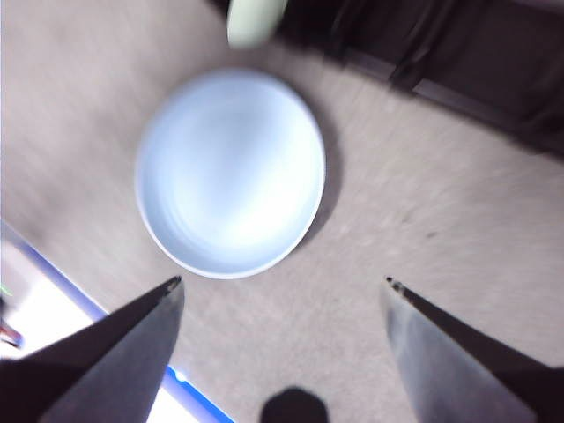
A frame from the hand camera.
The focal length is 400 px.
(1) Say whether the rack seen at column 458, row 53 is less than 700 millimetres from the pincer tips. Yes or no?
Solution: Yes.
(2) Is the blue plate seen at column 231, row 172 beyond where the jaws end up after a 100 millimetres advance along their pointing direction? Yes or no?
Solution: Yes.
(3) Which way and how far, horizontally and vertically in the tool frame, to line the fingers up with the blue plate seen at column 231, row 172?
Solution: It's 5.9 centimetres to the left and 3.8 centimetres down in the gripper's frame.
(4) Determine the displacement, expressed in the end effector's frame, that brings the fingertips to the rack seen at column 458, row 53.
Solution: Measured from the fingertips in the gripper frame, the rack seen at column 458, row 53 lies 14.5 centimetres to the right, 7.4 centimetres up and 26.4 centimetres forward.
